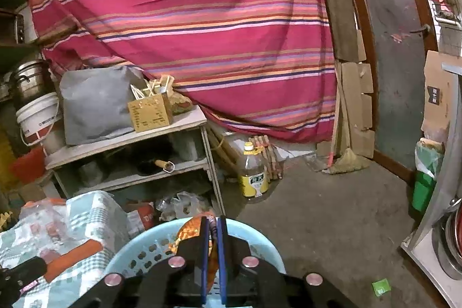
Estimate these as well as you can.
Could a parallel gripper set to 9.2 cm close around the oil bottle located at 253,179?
No

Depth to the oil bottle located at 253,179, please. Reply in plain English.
Around 107.9 cm.

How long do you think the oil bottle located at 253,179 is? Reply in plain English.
About 30.4 cm, I think.

